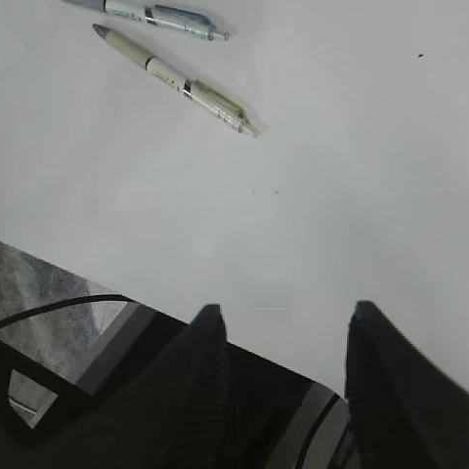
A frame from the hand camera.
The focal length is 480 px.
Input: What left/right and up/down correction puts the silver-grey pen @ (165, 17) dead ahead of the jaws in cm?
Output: 7.9 centimetres left, 6.0 centimetres up
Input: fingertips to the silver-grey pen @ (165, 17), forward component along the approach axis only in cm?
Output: 27.5 centimetres
